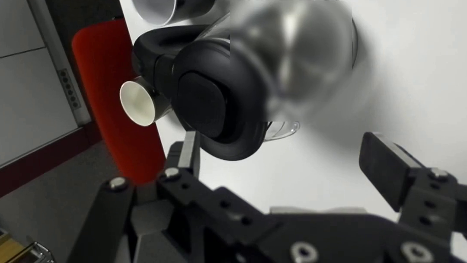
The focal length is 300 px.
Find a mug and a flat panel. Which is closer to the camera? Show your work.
Mug: pixel (138, 103), depth ≈ 57.6 cm
Flat panel: pixel (201, 104), depth ≈ 25.6 cm
Comparison: 25.6 < 57.6
Closer to the camera: flat panel
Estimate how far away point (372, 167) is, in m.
0.150
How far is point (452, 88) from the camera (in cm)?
34.5
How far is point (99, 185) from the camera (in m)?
2.551
